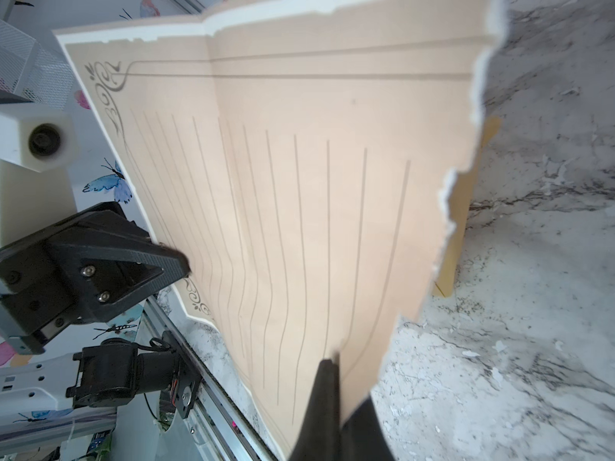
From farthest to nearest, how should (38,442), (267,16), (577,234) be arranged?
(38,442) → (577,234) → (267,16)

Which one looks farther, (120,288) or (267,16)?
(120,288)

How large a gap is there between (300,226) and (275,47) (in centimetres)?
4.8

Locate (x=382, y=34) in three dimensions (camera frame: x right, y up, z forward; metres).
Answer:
(0.014, 0.033, 0.046)

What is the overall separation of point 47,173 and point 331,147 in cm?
21.3

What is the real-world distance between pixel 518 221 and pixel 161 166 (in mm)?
248

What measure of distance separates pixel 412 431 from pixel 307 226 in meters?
0.223

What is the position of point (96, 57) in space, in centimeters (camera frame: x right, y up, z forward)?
(-9.1, 7.0, 12.1)

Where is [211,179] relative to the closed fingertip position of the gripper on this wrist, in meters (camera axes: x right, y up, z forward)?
(-0.054, 0.072, 0.029)

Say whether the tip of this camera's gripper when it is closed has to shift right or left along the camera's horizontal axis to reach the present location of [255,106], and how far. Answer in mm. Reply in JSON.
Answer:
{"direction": "left", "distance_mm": 26}

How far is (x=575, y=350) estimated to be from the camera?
0.501 ft

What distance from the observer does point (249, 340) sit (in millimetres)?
163

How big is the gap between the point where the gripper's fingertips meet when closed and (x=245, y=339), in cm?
8.6

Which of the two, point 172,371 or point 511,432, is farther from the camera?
point 172,371

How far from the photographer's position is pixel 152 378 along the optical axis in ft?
1.580

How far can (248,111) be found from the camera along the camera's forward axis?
0.276 feet

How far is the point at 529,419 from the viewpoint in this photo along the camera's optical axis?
0.162 metres

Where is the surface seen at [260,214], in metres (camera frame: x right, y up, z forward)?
(-0.018, 0.006, 0.106)

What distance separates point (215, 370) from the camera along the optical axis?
448 mm

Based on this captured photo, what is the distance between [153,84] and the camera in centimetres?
11.3

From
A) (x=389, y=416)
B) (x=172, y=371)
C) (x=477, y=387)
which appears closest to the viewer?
(x=477, y=387)

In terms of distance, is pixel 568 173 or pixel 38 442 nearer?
pixel 568 173

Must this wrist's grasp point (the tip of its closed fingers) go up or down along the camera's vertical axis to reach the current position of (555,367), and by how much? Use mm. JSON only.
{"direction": "down", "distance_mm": 36}

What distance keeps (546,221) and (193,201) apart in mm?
241

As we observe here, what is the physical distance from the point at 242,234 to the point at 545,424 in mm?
223

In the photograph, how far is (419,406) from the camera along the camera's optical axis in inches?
8.37

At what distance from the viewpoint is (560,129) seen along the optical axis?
0.181 metres
